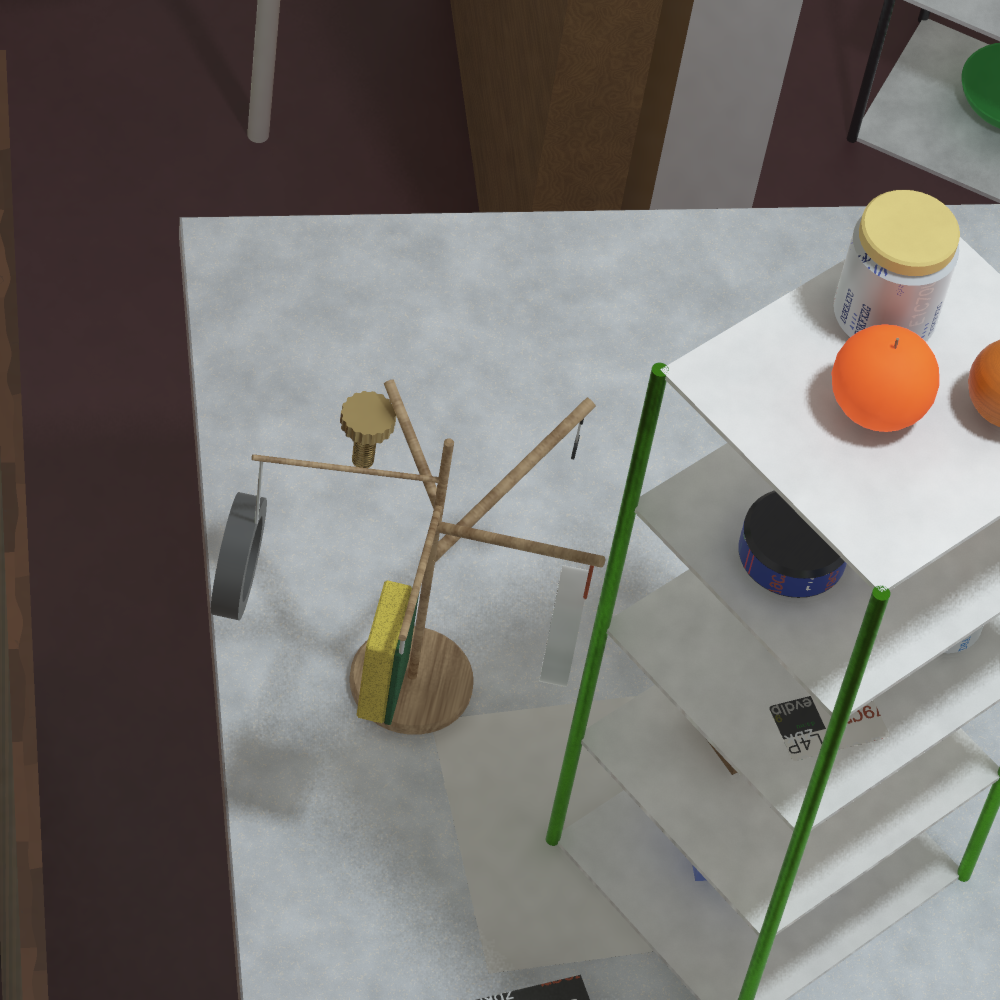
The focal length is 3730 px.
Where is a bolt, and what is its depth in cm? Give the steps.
Location: (367, 424)
Edges: (341, 429), (393, 429)
Apparent span = 393 - 341 = 52 px
Actual span ≈ 4.5 cm
Distance from the camera = focal length × actual span / apparent span = 3730 × 4.5 / 52 = 322.8 cm
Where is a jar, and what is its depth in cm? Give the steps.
Location: (898, 264)
Edges: (883, 323), (920, 192)
Apparent span = √((920 - 883)² + (323 - 192)²) = 136 px
Actual span ≈ 10.0 cm
Distance from the camera = focal length × actual span / apparent span = 3730 × 10.0 / 136 = 274.3 cm
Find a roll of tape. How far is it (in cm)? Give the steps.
Location: (238, 557)
Edges: (225, 617), (251, 495)
Apparent span = √((251 - 225)² + (617 - 495)²) = 125 px
Actual span ≈ 10.7 cm
Distance from the camera = focal length × actual span / apparent span = 3730 × 10.7 / 125 = 319.3 cm
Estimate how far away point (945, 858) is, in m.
3.35
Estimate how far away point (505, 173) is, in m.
4.57
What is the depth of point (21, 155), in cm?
476.9
